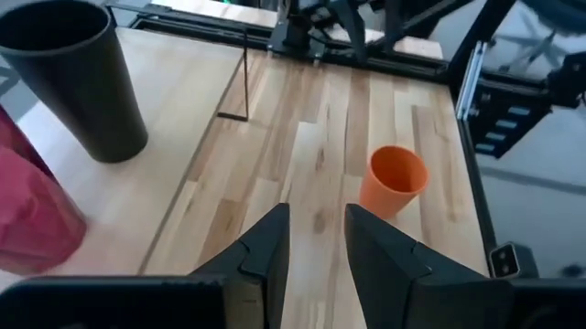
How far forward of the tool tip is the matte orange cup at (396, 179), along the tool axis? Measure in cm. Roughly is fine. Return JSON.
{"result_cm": 31}
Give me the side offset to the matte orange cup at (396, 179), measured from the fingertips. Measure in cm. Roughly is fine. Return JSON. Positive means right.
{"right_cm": 14}
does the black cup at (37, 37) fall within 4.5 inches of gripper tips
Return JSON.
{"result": false}
